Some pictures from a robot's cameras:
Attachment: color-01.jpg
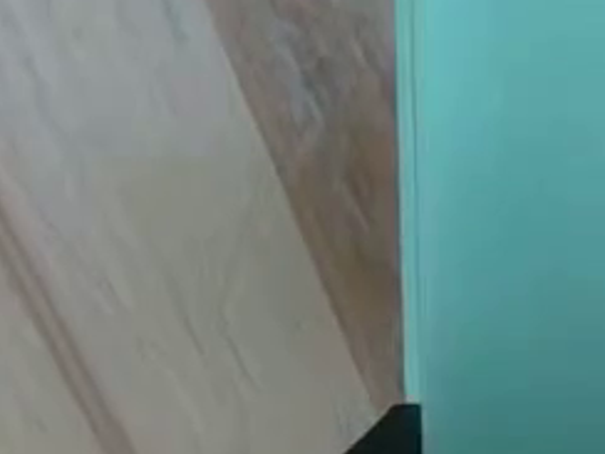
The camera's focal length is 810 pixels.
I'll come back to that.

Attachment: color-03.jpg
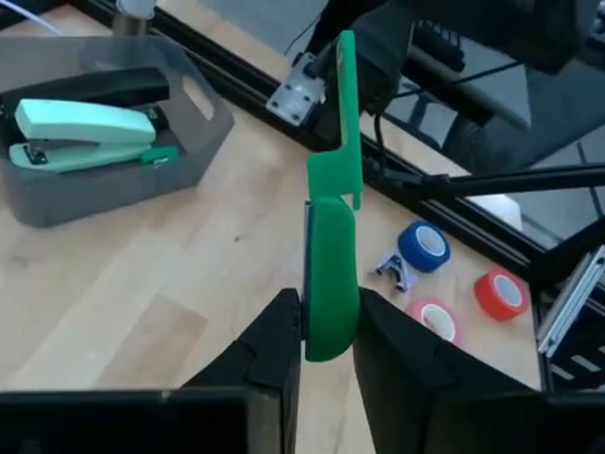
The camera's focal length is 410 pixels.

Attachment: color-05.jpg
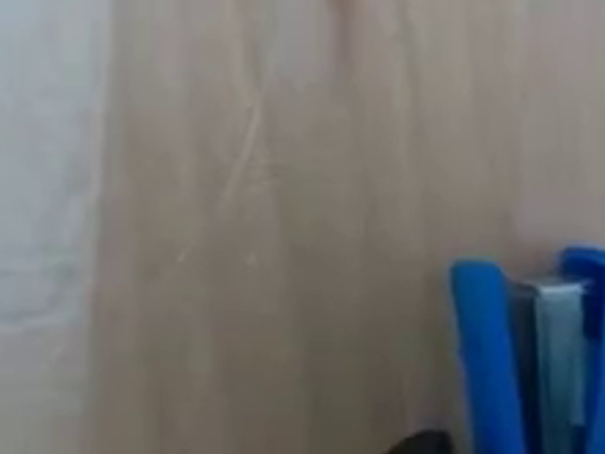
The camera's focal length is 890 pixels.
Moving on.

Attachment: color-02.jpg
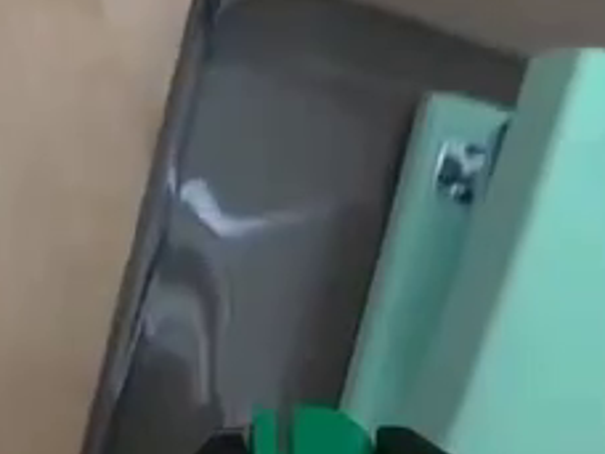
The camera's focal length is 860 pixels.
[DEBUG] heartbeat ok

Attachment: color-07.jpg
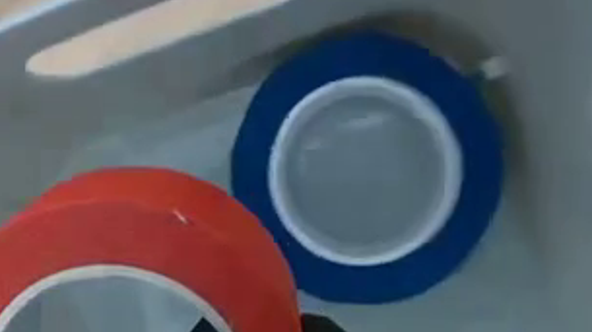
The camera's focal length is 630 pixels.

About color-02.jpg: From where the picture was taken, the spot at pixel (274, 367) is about 17.9 centimetres away.
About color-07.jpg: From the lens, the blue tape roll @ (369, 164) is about 15.5 centimetres away.
